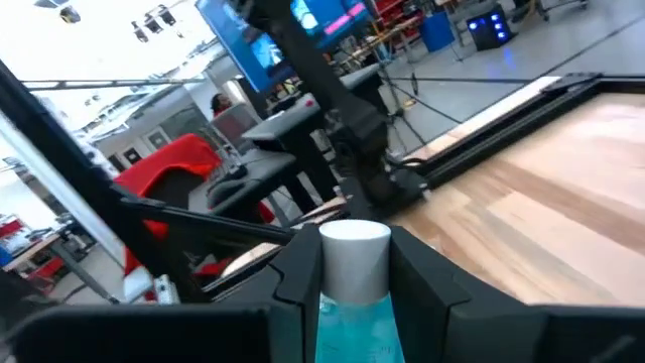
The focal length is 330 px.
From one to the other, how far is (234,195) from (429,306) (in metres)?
0.876

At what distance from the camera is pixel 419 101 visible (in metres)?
4.144

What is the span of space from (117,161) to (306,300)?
5236 millimetres

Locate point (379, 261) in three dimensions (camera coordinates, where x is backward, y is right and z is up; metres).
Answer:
(-0.092, 0.016, -0.022)

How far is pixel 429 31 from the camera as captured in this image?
5.969 meters

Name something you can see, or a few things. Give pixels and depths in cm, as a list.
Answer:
- white cap [352,272]: 9.1 cm

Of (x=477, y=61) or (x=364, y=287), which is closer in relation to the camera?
(x=364, y=287)

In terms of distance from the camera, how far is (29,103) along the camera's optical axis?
42.5 cm

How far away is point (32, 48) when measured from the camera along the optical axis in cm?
341.8

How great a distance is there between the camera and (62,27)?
140.79 inches

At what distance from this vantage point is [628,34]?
264.8cm

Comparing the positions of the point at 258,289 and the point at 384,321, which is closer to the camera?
the point at 258,289

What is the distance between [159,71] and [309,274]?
16.880ft

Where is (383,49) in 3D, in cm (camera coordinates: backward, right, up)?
(-621.1, 115.6, 252.8)

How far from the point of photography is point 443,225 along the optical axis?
0.430 metres

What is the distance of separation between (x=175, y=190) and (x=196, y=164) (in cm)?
14.7

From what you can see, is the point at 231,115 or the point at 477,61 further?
the point at 477,61

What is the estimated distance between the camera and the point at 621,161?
359 millimetres
